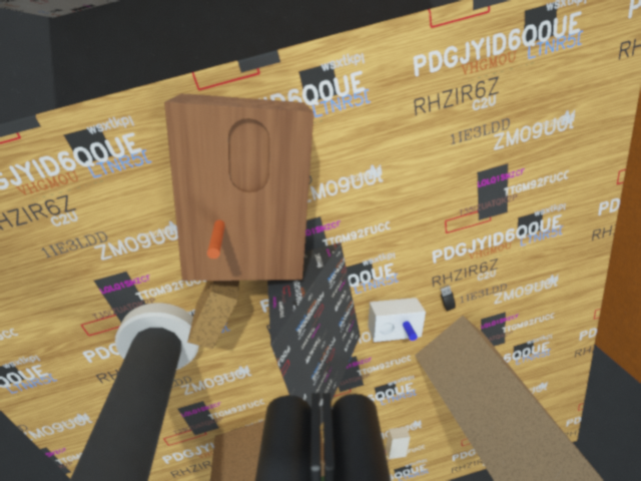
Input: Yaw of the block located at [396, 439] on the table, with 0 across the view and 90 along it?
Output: 88°
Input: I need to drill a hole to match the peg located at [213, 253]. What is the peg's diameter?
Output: 0.9 cm
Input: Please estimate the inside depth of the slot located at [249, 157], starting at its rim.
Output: 0.5 cm
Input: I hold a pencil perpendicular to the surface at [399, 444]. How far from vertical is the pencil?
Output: 0°
